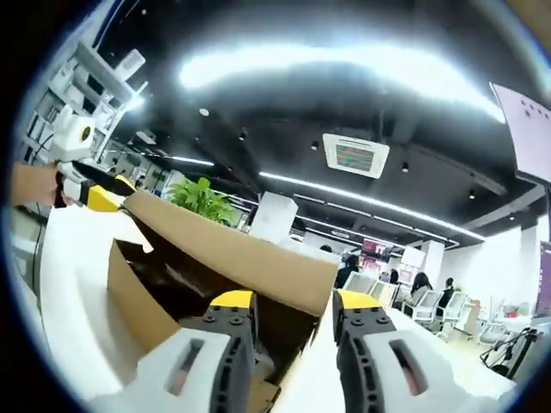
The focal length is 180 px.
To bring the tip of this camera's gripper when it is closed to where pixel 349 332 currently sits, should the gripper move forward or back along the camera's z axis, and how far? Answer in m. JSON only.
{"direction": "back", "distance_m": 0.066}

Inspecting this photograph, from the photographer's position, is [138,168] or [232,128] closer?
[232,128]

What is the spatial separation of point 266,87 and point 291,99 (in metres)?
0.38

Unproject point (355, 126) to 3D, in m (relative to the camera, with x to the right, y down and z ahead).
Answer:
(0.915, -1.151, 2.183)

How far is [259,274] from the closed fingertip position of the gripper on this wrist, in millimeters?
37

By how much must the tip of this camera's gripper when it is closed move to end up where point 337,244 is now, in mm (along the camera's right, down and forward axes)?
(1445, 1019, 5211)

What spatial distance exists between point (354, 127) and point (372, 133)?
10.70 inches

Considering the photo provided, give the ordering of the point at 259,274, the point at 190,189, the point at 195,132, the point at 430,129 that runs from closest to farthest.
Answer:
the point at 259,274, the point at 190,189, the point at 430,129, the point at 195,132

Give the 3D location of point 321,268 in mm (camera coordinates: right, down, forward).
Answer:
(21, 39, 112)

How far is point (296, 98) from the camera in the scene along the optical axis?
2.06 meters

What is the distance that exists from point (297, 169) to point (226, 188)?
7.800ft

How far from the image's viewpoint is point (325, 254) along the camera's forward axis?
4.022 ft

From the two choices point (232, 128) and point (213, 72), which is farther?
point (232, 128)

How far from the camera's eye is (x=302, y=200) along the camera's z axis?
5.13 meters

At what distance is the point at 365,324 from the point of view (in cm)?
6.4

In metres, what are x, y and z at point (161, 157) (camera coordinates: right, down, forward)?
(-4.288, -1.738, 4.770)

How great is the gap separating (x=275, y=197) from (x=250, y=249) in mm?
5069

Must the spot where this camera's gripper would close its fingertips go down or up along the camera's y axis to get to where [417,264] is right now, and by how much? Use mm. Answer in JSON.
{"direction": "down", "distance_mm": 1042}

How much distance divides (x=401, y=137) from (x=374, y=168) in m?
0.70

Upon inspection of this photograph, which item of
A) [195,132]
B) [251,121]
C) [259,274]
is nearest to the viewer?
[259,274]

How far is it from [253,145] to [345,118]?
6.608ft

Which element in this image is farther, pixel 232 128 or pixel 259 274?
pixel 232 128

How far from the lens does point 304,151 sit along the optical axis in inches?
123.69

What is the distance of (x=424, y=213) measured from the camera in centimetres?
353.9

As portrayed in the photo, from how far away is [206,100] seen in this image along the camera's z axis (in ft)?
7.95

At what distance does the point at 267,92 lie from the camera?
206.9 cm

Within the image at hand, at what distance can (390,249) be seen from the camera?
10.169 ft
